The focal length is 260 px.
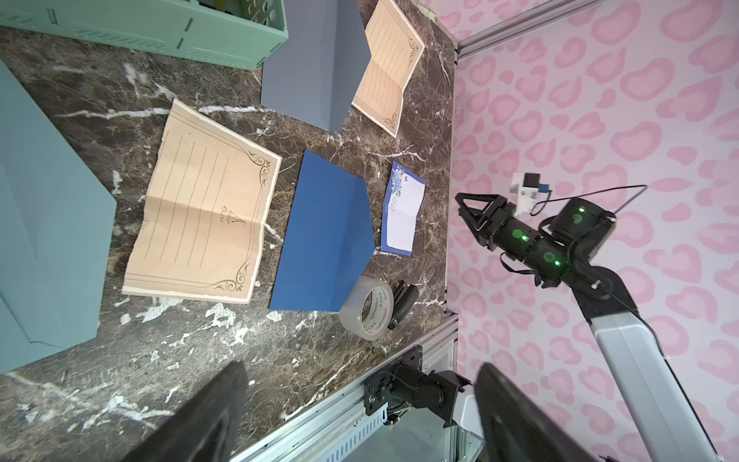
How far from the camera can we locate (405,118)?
0.54 meters

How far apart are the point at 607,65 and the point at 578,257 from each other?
0.44 meters

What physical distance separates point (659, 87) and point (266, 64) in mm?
713

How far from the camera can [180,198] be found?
27.6cm

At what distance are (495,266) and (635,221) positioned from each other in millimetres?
291

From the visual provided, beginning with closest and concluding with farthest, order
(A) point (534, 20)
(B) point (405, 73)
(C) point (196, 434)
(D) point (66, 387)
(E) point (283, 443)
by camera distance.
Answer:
(C) point (196, 434) → (D) point (66, 387) → (E) point (283, 443) → (B) point (405, 73) → (A) point (534, 20)

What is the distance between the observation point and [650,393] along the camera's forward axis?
31.7 cm

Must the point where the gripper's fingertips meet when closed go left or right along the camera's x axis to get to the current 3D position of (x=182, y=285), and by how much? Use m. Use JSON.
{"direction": "left", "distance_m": 0.185}

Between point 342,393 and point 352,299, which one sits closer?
point 352,299

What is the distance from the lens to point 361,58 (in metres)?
0.39

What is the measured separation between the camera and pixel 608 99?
0.54 meters

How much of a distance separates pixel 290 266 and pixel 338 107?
0.24m

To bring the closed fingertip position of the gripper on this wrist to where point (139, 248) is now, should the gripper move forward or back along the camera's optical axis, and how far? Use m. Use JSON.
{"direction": "forward", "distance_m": 0.149}

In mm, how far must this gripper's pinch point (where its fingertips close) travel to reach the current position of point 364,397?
484

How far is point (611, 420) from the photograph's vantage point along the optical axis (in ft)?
1.88

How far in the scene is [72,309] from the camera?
0.22m

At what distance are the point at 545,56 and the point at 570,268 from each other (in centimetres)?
51.1

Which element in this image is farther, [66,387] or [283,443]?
[283,443]

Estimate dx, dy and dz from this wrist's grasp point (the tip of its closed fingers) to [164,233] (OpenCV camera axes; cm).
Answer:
(-19.8, -4.8, 16.6)

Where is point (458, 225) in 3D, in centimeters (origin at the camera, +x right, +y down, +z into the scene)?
(29.8, -1.4, 78.6)

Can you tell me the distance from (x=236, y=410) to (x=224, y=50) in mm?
307

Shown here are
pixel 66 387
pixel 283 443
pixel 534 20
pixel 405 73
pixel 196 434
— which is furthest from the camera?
pixel 534 20

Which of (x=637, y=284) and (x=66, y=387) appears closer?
(x=66, y=387)

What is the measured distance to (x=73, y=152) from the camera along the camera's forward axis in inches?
8.30

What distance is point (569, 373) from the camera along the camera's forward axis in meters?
0.62

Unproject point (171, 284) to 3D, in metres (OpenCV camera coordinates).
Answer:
(-0.191, 0.051, 0.261)

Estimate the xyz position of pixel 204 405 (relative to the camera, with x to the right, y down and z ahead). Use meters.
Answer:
(-0.043, 0.045, 0.071)
